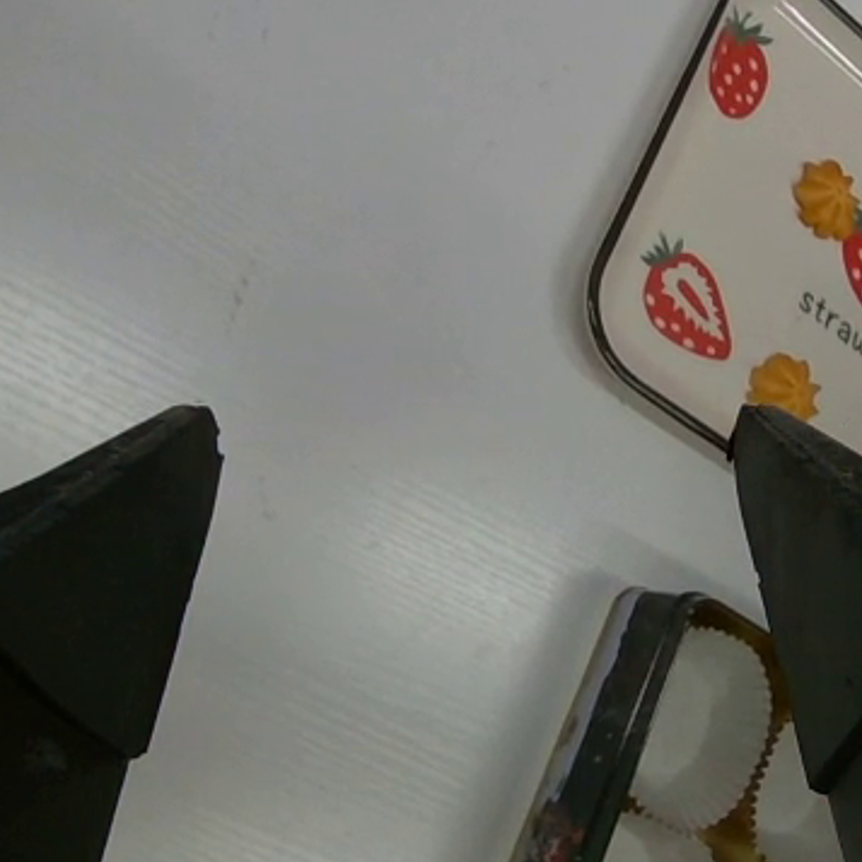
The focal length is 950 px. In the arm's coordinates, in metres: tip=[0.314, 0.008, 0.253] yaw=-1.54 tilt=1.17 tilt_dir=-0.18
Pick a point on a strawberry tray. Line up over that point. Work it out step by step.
Strawberry tray: pixel (824, 252)
Spot straight below the gripper: (220, 492)
Offset right in the picture ≈ 0.309 m
Offset up in the picture ≈ 0.135 m
Picture right, in the arm's axes = (cos(yaw), sin(yaw)) = (cos(-1.54), sin(-1.54)) = (0.031, -1.000)
Picture up, in the arm's axes = (-sin(yaw), cos(yaw)) = (1.000, 0.031)
Move = offset right * picture right + offset up * picture up = 0.309 * (0.031, -1.000) + 0.135 * (1.000, 0.031) = (0.145, -0.305) m
New position = tip + move = (0.314, 0.008) + (0.145, -0.305) = (0.459, -0.297) m
Length of the move = sqrt(0.145^2 + (-0.305)^2) = 0.338 m
Already lined up (within 0.02 m)? 0.338 >= 0.02, so no
